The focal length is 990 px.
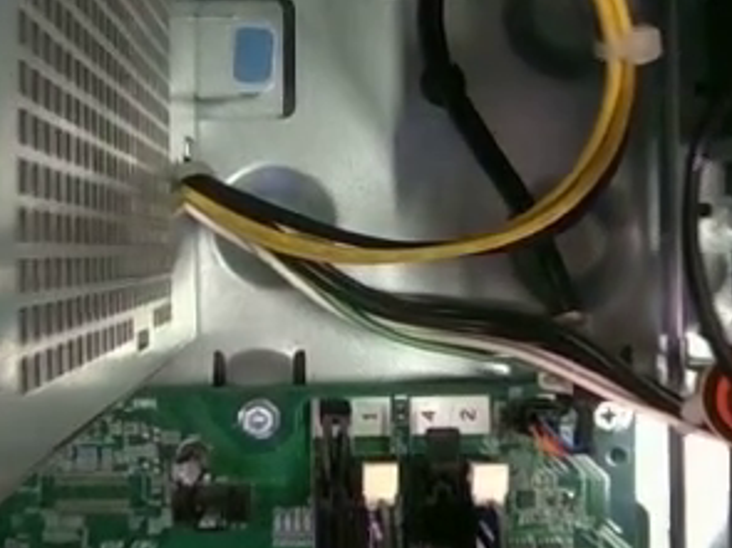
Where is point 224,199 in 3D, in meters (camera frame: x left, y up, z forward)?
(0.027, 0.014, 0.187)

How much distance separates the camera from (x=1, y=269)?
76 mm

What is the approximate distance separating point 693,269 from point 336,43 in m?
0.10

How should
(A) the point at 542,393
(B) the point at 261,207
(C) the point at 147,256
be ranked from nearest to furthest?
(C) the point at 147,256 < (B) the point at 261,207 < (A) the point at 542,393

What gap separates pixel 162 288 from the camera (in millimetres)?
163

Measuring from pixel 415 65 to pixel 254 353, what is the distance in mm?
72

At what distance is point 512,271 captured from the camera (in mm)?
218

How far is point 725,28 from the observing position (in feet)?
0.67

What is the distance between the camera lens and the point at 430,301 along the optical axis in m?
0.21

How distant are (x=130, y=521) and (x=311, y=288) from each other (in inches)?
2.44

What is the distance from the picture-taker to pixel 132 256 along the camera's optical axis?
137 mm

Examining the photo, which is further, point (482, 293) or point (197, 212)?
point (482, 293)

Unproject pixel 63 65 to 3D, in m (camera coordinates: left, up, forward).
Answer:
(0.030, 0.021, 0.096)

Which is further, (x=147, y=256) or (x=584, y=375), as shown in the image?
(x=584, y=375)

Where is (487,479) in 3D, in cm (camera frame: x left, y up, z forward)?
(-2.3, -3.9, 18.8)

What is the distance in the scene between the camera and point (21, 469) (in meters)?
0.08

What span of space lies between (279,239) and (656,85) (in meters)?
0.10

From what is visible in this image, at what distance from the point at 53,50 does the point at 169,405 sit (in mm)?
122

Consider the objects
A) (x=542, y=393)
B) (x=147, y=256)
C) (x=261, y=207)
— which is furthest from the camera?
(x=542, y=393)

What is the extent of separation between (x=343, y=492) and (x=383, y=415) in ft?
0.06

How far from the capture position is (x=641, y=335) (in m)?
0.22

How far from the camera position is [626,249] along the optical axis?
0.720 feet
